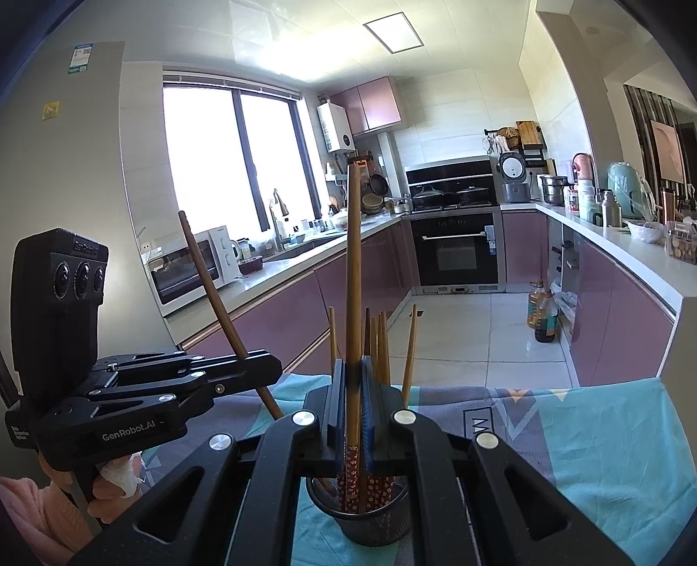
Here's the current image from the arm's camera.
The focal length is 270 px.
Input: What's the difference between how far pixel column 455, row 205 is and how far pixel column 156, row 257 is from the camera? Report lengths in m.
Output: 1.39m
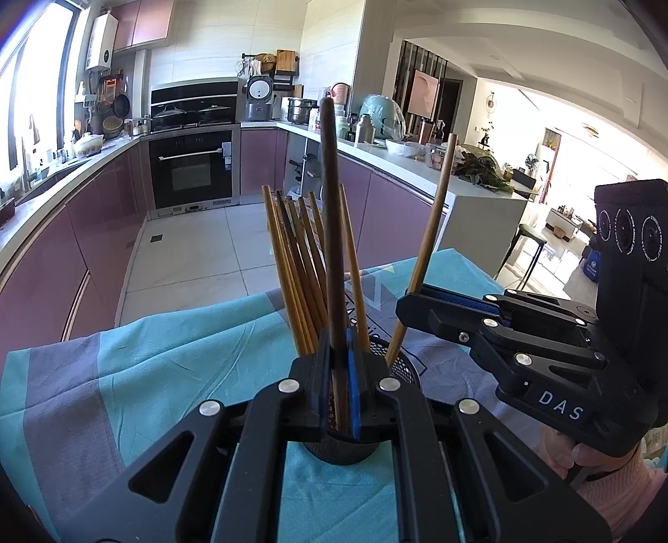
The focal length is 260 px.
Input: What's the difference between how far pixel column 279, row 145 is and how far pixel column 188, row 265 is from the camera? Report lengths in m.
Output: 0.60m
